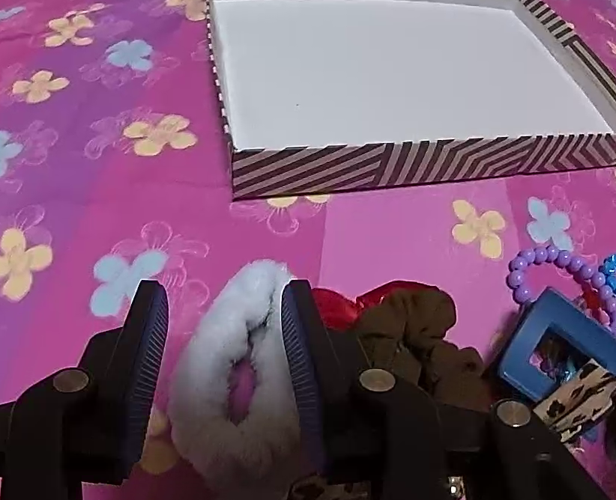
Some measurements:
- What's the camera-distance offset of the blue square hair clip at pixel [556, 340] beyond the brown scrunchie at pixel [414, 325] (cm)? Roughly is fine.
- Roughly 3 centimetres.
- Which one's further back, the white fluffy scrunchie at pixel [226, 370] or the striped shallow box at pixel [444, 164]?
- The striped shallow box.
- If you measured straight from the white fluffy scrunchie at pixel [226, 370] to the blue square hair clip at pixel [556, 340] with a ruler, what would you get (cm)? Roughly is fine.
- Roughly 16 centimetres.
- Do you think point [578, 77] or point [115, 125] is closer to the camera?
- Point [115, 125].
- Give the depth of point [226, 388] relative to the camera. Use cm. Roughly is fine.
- Roughly 15 centimetres.
